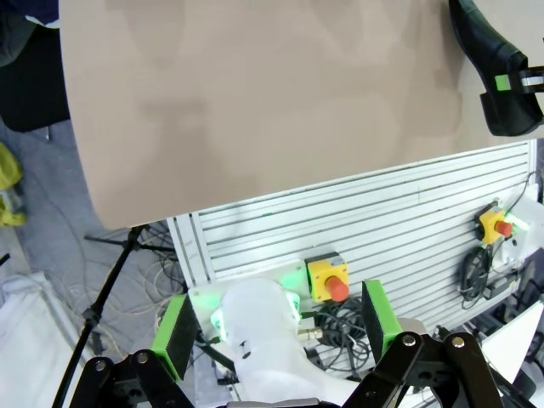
Question: Is the held shoe seen at (486,47) in front of the slatted panel seen at (382,221), as seen from the camera? (yes/no)
Answer: Yes.

Question: Which is closest to the camera between pixel (375,195) and pixel (192,25)?
Answer: pixel (192,25)

Question: I'm trying to figure out if pixel (525,161) or pixel (97,342) is closer to the camera. Which?
Answer: pixel (525,161)

Question: Quick one: depth of pixel (124,237)? (in inches)
Answer: 52

Question: Between pixel (34,296) and pixel (218,127), what's closest to the camera?
Answer: pixel (218,127)

Question: The held shoe seen at (486,47) and the slatted panel seen at (382,221): distance? (in inches)
Answer: 16

